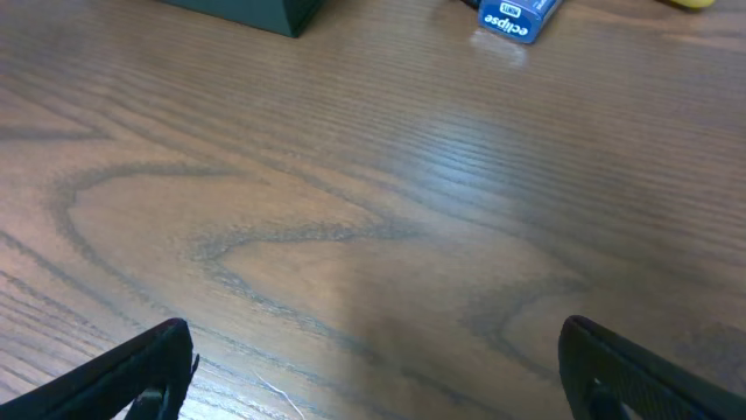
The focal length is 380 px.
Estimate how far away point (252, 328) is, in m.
0.175
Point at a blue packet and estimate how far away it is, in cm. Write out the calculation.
Location: (514, 18)
Edge pixels: (479, 21), (546, 21)
Size in the image = 546 - 479 = 67 px
Real size ~ 4.1 cm
Depth = focal length * real size / size in the image = 380 * 4.1 / 67 = 23.3 cm
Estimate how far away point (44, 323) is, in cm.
18.0
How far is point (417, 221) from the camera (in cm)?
19.4
